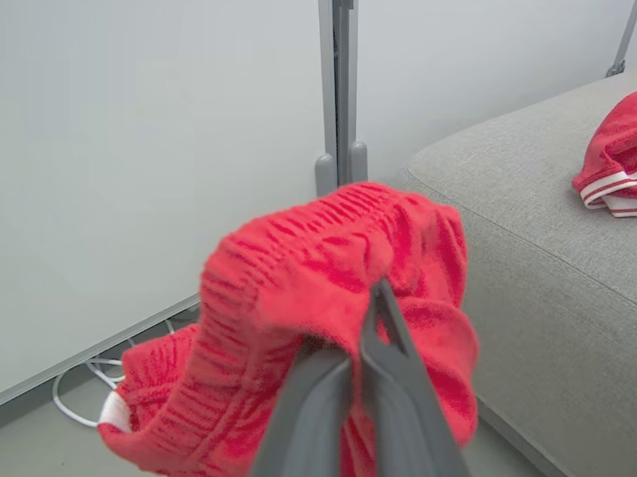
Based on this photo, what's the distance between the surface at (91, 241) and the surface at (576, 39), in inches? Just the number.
47.7

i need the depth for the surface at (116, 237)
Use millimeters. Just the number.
637

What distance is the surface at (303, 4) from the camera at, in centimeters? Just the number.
64.1

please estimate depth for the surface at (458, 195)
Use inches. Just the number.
19.1

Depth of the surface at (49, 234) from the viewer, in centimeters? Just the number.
58.4

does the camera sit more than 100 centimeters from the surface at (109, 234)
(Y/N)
N

